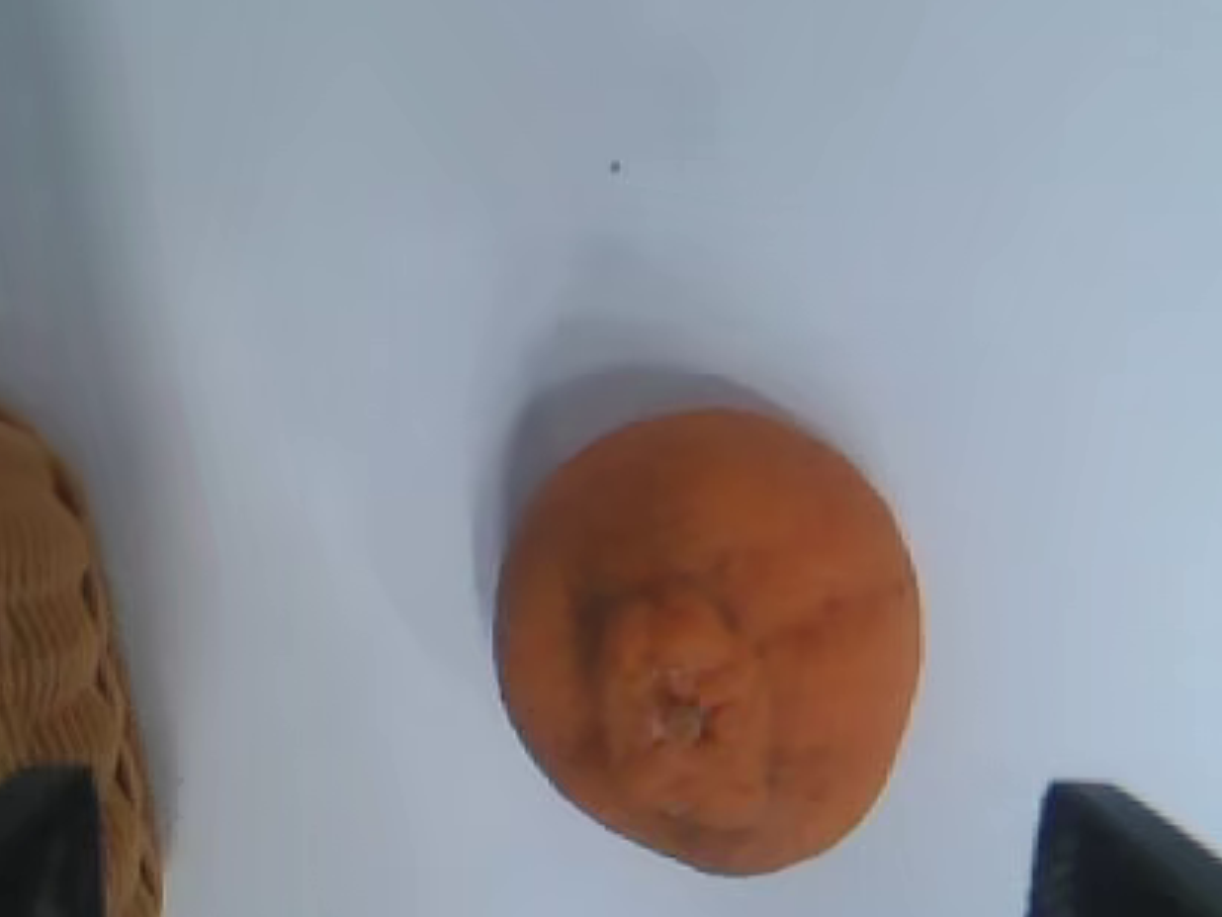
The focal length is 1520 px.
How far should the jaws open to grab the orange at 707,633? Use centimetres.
7.8cm, roughly.
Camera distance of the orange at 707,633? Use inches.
About 10.1in from the camera.
